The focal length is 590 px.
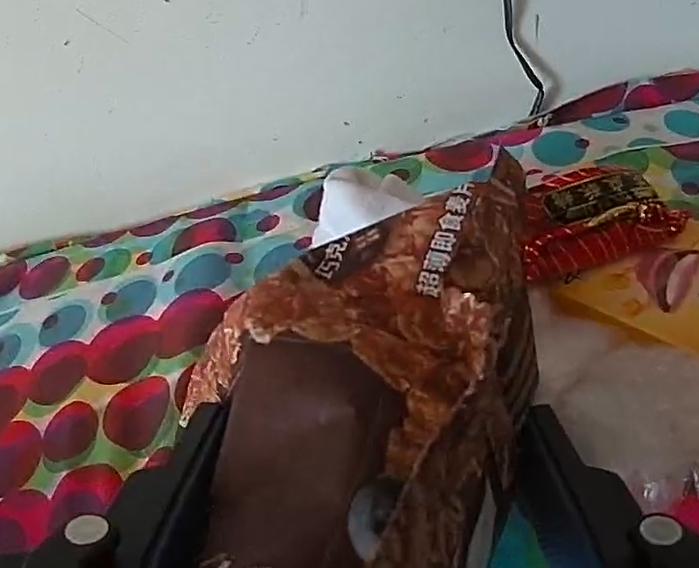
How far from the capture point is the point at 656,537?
0.230 feet

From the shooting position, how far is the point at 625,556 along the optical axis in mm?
69

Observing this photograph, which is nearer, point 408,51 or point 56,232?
point 408,51

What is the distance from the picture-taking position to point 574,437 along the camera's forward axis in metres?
0.12

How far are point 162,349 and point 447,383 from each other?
14.1cm

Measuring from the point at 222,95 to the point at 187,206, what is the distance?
61 mm

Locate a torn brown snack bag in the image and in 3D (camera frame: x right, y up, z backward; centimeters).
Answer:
(383,361), at (0.5, -1.2, -9.5)

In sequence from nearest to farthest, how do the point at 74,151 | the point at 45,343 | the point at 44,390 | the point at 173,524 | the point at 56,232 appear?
the point at 173,524 < the point at 44,390 < the point at 45,343 < the point at 74,151 < the point at 56,232

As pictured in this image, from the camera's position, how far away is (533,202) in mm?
145

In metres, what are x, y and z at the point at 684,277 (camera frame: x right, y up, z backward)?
(0.090, 0.001, -0.142)

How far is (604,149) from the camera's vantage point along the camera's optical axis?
235 mm

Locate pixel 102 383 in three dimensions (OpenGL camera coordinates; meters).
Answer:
(-0.091, -0.037, -0.203)

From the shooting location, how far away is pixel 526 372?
0.340ft

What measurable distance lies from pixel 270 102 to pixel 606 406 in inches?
7.51

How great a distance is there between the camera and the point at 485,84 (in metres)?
0.25

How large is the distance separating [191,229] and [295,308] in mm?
166

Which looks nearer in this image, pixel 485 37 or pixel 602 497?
pixel 602 497

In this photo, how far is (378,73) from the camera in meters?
0.24
